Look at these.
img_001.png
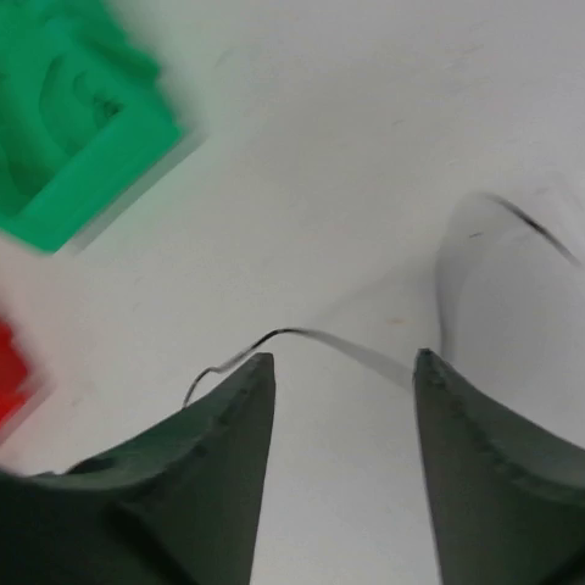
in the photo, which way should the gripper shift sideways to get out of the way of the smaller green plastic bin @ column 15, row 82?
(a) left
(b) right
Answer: (b)
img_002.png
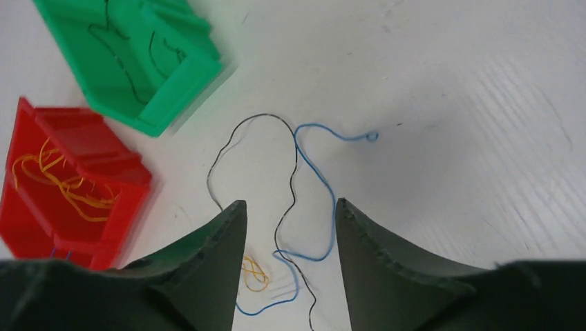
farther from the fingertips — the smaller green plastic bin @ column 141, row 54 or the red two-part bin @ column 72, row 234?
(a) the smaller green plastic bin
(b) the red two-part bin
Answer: (b)
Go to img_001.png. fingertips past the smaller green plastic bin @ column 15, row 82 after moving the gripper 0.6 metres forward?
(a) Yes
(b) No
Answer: (a)
